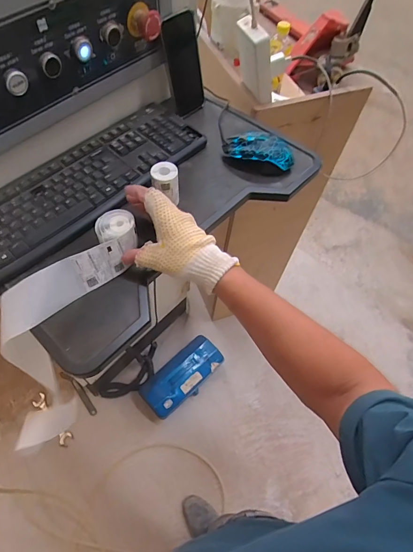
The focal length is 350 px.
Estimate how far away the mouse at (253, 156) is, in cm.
59.3
